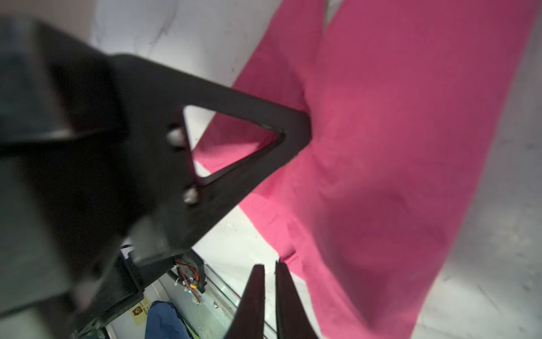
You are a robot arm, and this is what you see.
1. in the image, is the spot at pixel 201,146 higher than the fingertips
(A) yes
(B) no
(A)
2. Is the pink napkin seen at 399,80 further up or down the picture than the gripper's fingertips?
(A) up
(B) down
(A)
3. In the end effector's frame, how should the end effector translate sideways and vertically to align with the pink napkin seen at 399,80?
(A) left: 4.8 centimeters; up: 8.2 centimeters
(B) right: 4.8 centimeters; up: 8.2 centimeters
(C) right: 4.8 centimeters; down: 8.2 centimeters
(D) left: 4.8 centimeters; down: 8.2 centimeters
(B)
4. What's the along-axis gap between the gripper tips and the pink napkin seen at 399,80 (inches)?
0.4 inches
